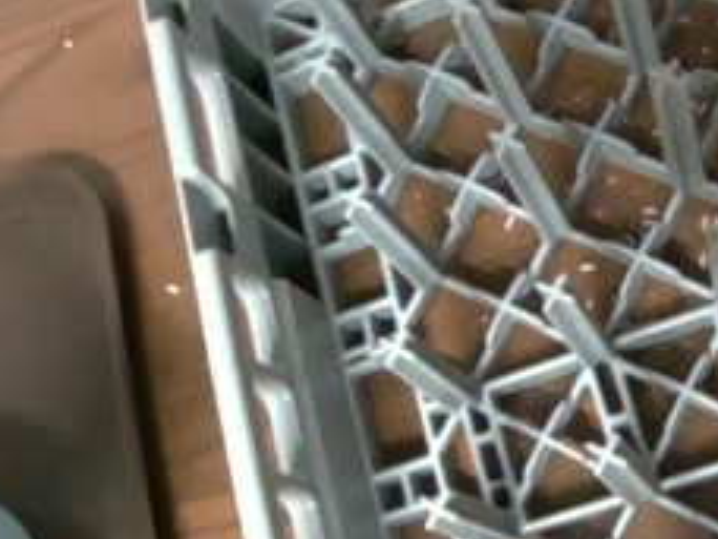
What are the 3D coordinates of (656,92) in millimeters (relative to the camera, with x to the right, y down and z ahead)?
(94, -55, 320)

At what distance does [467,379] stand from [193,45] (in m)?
0.163

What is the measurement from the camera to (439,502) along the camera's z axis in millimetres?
369

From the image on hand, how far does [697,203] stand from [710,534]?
0.124 meters

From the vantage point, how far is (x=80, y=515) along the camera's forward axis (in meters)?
0.450

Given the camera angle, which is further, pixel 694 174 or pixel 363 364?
pixel 363 364

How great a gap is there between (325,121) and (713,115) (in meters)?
0.165

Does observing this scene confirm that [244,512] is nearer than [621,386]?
Yes

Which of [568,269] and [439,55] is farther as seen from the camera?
[439,55]

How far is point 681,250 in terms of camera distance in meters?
0.377

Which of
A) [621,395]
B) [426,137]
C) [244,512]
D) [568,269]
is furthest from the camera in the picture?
[426,137]

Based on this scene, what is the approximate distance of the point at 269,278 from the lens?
0.381 meters

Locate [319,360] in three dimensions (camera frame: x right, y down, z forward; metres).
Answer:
(-0.014, 0.035, 0.390)

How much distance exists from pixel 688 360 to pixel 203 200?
18.1cm

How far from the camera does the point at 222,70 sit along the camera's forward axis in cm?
42.0

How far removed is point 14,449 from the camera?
475mm

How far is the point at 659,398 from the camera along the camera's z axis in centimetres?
36.0

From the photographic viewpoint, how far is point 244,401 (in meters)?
0.328

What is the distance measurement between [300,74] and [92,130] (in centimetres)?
12.0

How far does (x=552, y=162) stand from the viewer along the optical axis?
0.409 meters

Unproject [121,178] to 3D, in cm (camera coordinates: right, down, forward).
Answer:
(-10.9, -4.1, 50.2)

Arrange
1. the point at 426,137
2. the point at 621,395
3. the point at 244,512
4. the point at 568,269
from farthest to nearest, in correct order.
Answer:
1. the point at 426,137
2. the point at 568,269
3. the point at 621,395
4. the point at 244,512

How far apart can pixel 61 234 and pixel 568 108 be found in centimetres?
24.6
